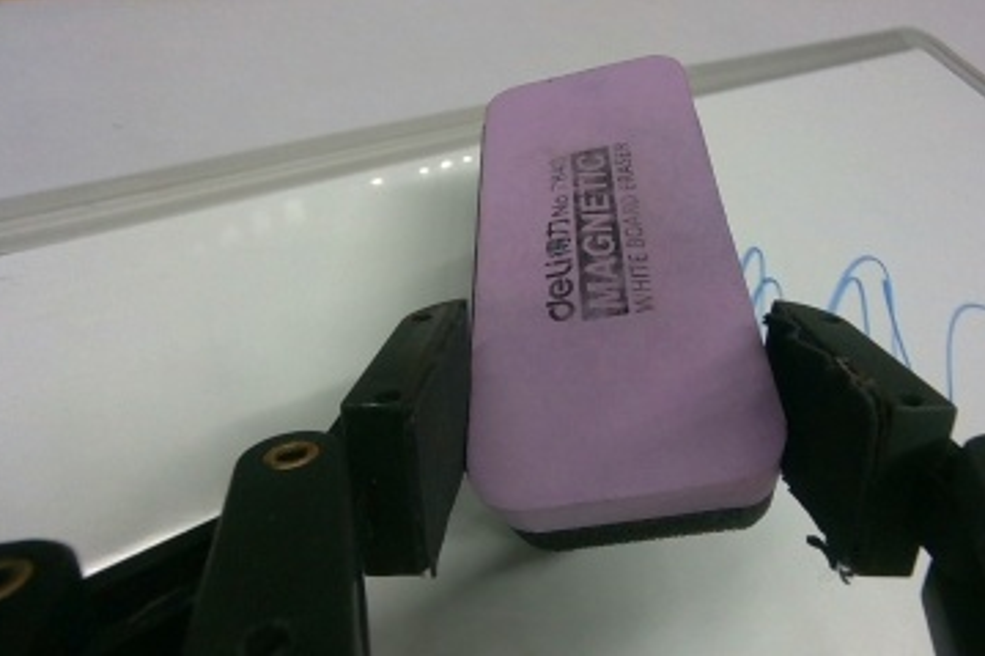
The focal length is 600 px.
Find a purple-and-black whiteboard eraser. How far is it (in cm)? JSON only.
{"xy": [629, 415], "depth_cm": 8.3}
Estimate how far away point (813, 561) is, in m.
0.15
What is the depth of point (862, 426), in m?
0.07
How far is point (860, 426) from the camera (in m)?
0.07
